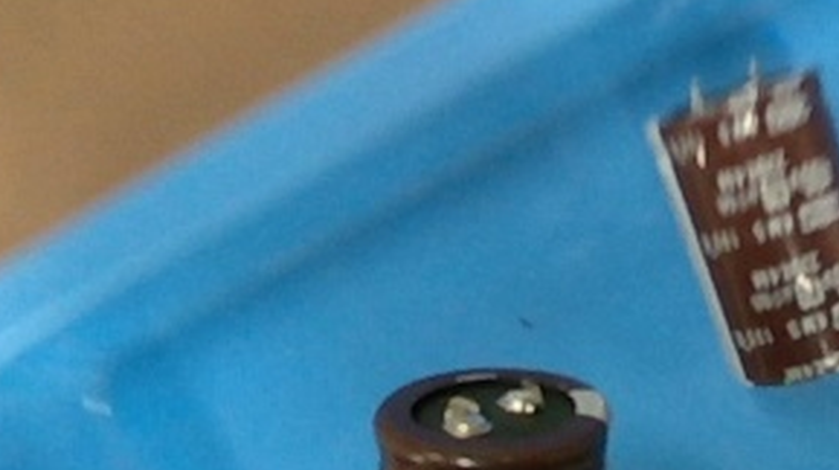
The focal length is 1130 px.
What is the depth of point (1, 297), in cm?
20.1
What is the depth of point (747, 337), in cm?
17.8
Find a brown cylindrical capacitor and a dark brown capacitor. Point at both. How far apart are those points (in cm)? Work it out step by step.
Brown cylindrical capacitor: at (492, 456), depth ≈ 13.2 cm
Dark brown capacitor: at (756, 169), depth ≈ 17.2 cm
Difference across the image ≈ 5.0 cm
Depth difference = 17.2 - 13.2 = 4.0 cm
Total distance = √(difference across the image² + depth difference²) = √(5.0² + 4.0²) = 6.4 cm
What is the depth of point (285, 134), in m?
0.185
